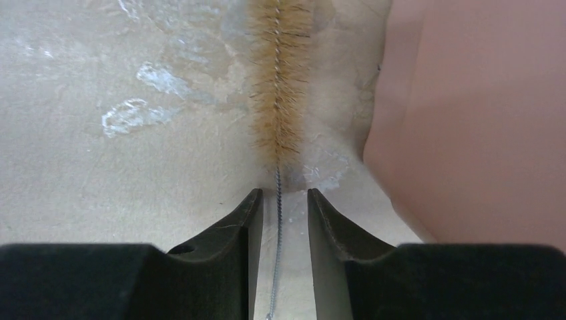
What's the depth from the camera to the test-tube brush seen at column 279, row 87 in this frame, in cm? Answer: 13.8 centimetres
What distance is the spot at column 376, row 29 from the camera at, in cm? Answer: 14.0 centimetres
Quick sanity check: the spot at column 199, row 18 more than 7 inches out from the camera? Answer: No
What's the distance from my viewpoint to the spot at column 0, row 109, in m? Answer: 0.114 metres
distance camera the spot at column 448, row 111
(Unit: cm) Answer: 9.0 centimetres
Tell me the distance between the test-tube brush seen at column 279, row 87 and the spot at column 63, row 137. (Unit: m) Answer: 0.096 metres
